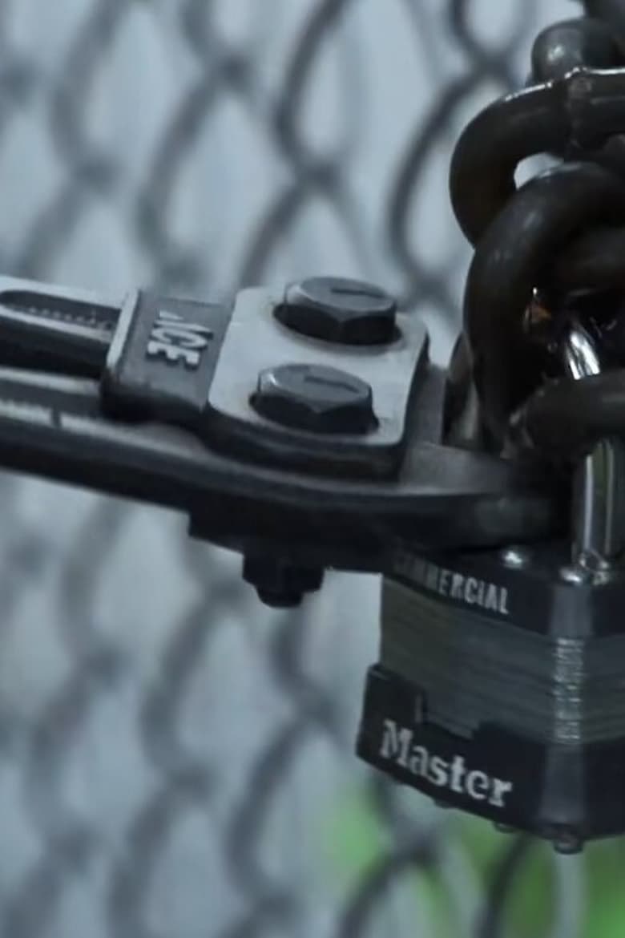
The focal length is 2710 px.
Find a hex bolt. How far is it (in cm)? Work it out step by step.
Position in the image: (315, 400)
Endpoints: (256, 390), (372, 409)
Size in pixels = √((372 - 256)² + (409 - 390)²) = 118 px
Physical size ≈ 1.8 cm
Distance from the camera = focal length · physical size / size in pixels = 2710 · 1.8 / 118 = 41.3 cm
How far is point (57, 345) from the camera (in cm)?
44.0
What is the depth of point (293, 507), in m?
0.401
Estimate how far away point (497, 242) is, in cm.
40.7
